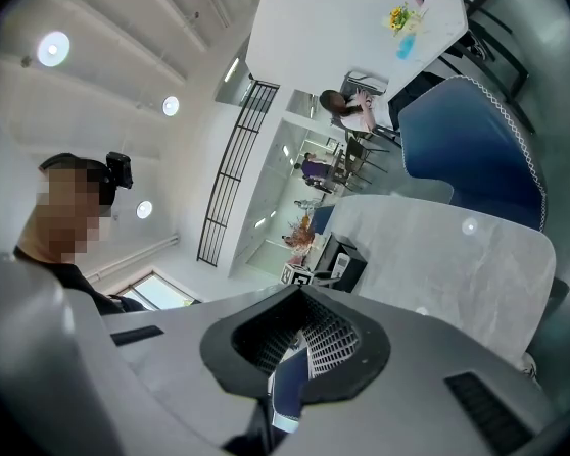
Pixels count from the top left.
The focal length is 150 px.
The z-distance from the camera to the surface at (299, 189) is 5.17 m.
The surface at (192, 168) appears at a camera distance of 4.12 m.
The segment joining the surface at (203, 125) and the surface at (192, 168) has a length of 1.31 m.
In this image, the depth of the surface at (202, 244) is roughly 4.91 m.
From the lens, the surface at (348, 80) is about 1.75 m away.
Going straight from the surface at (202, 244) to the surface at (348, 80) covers 5.75 m.
